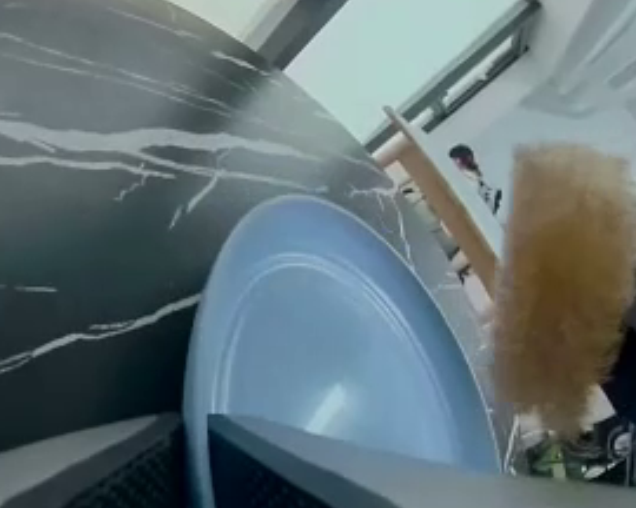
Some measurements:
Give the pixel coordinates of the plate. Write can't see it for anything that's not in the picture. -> 345,346
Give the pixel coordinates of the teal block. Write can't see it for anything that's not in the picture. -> can't see it
